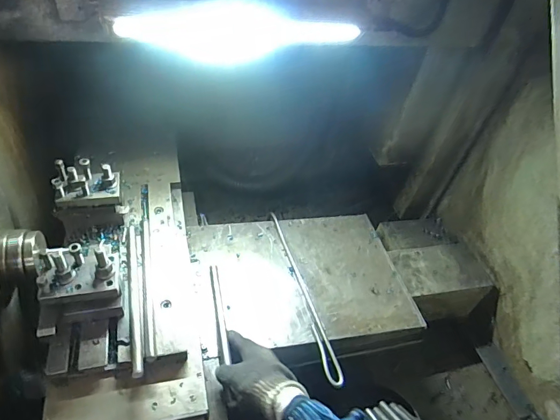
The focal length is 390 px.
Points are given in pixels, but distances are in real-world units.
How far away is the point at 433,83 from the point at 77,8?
71.9 centimetres

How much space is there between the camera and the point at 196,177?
114.1 centimetres

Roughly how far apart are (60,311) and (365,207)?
2.889 feet

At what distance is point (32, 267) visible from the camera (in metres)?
0.526

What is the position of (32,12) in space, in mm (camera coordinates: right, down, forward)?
(-357, -285, 551)

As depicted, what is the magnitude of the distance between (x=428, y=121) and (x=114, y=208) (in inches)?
28.99

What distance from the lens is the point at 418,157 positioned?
1033mm

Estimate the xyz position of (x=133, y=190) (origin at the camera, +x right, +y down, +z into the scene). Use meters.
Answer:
(-0.282, -0.037, 0.742)

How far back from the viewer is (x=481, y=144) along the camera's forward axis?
36.77 inches

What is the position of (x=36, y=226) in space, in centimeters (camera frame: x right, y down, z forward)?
(-47.2, 3.2, 73.8)

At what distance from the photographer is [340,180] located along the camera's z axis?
3.879 feet

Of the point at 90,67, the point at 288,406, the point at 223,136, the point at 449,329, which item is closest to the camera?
the point at 288,406

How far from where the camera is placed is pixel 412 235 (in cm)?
102.2

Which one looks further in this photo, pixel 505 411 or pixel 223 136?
pixel 223 136

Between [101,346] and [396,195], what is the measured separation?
85.7 cm

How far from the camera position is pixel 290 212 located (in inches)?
49.03

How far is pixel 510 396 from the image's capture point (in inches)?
35.14

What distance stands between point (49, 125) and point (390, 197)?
0.869 metres

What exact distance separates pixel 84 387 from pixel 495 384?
859mm

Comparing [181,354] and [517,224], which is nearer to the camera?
[181,354]

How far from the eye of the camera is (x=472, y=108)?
89.0 cm

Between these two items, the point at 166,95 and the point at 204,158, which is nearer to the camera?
the point at 166,95

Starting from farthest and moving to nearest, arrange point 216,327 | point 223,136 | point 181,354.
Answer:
point 223,136 > point 216,327 > point 181,354
